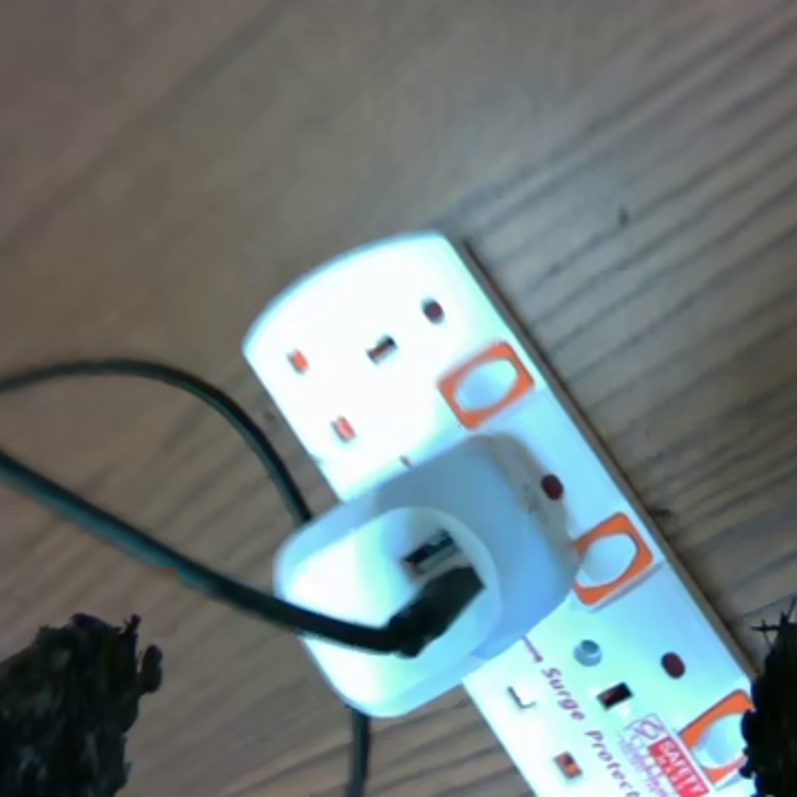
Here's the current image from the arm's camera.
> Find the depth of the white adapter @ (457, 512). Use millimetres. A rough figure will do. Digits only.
156
